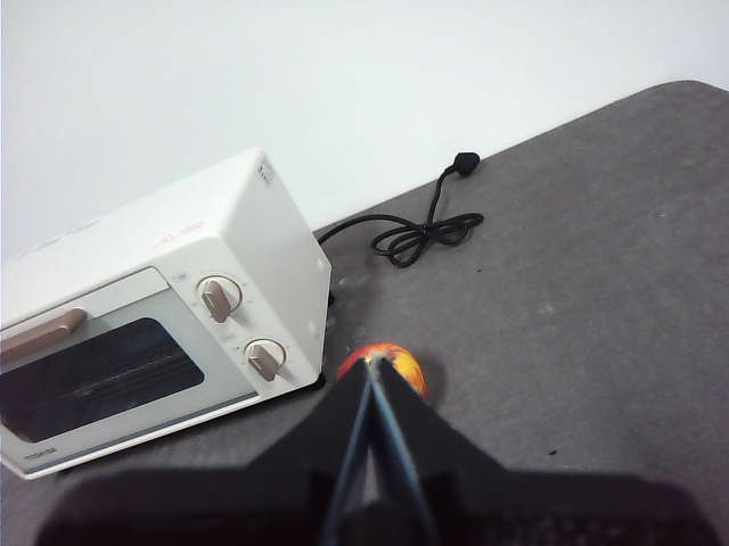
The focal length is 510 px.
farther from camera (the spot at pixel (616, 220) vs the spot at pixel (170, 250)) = spot at pixel (616, 220)
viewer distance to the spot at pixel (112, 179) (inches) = 31.1
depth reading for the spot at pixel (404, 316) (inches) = 22.2
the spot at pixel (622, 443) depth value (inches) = 13.8
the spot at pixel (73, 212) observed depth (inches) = 32.3
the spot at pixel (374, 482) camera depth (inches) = 15.5
